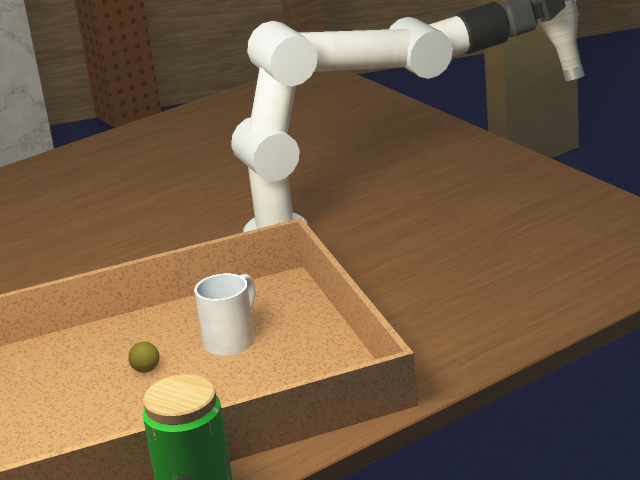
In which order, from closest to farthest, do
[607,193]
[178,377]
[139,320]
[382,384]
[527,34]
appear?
[178,377] < [382,384] < [139,320] < [607,193] < [527,34]

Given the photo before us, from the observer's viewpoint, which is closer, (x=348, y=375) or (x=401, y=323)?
(x=348, y=375)

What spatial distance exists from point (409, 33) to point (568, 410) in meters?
1.19

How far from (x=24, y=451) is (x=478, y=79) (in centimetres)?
314.3

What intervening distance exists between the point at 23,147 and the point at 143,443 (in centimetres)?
228.9

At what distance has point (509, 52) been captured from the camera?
3872 mm

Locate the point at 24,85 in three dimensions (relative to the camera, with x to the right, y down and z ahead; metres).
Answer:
(-0.757, -0.396, 3.748)

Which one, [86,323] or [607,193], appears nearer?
[86,323]

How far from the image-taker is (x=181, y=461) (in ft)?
5.13

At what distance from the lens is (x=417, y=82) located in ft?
15.42

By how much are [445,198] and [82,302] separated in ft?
1.93

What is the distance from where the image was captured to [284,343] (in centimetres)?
190.3

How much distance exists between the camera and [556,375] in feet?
10.36

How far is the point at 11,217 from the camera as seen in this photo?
91.52 inches

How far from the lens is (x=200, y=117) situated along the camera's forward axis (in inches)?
102.72

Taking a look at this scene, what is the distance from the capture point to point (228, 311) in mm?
1862

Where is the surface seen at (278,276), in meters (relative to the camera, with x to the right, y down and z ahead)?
(-0.058, 0.051, 2.062)
